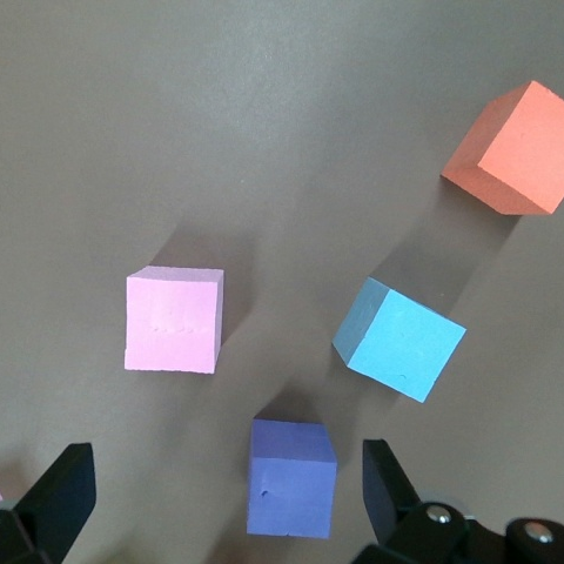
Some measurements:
<question>Which way in the image would the orange cube seen at (529,146) need to slide to cover the pink cube seen at (174,328), right or left?</question>
<answer>left</answer>
<question>Which of the orange cube seen at (529,146) or the pink cube seen at (174,328) would come nearer the other if slid leftward in the camera's view?</question>
<answer>the orange cube</answer>
